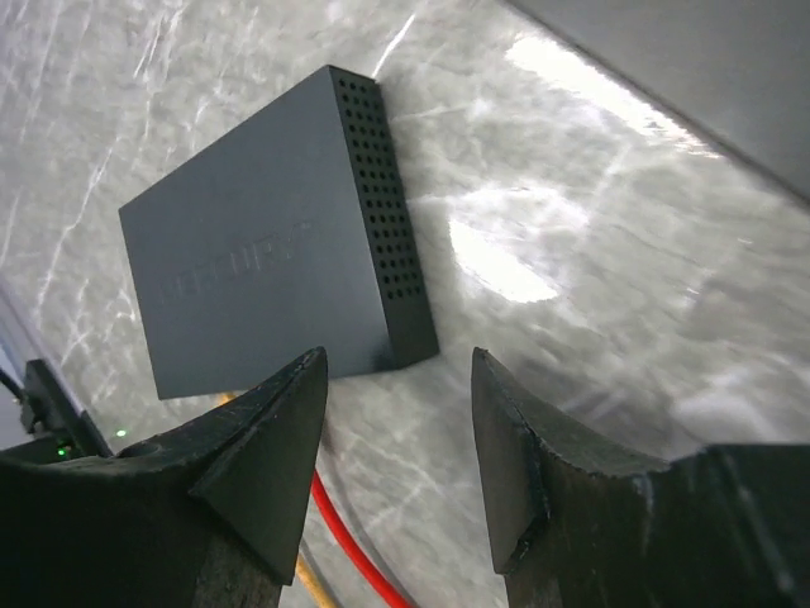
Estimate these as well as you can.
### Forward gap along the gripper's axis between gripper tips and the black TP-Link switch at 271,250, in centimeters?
5 centimeters

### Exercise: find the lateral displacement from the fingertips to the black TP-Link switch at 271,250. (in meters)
left: 0.05 meters

